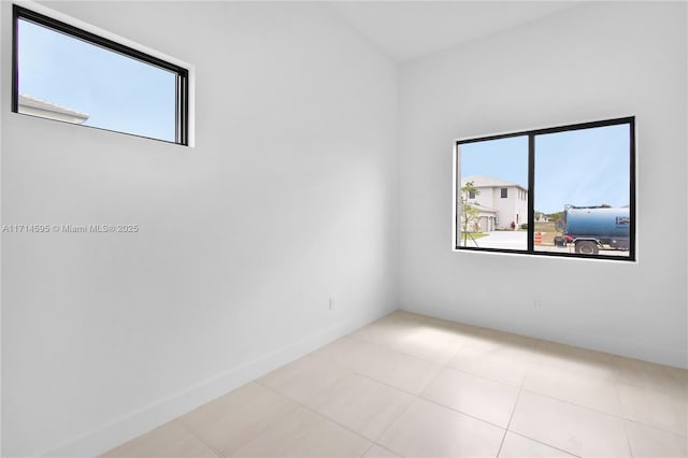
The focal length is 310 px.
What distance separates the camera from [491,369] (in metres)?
2.60

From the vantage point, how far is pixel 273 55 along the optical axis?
99.3 inches

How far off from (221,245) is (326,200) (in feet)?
3.88

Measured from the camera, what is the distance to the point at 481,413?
200 centimetres

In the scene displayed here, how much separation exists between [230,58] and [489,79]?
280 centimetres

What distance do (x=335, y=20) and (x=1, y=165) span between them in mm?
2942

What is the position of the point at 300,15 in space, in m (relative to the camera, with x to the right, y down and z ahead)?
(-0.38, -1.88, 2.76)

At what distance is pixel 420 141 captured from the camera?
400cm

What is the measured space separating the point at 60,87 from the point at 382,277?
332cm

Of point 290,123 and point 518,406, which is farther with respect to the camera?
point 290,123

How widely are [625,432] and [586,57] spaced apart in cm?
311

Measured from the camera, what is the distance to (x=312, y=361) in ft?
8.92

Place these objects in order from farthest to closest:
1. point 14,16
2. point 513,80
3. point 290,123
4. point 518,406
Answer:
point 513,80 → point 290,123 → point 518,406 → point 14,16

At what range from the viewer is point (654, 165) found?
106 inches

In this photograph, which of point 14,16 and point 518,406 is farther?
point 518,406

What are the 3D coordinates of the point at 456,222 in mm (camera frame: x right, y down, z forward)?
(1404, -87, 3908)

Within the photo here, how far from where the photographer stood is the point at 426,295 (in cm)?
400

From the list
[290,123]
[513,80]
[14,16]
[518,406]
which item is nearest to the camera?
[14,16]

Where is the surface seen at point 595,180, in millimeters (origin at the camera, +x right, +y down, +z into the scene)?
(2462, -480, 3066)

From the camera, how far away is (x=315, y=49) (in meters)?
2.93

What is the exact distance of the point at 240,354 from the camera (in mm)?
2314

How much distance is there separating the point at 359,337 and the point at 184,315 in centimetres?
186

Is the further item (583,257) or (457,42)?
(457,42)
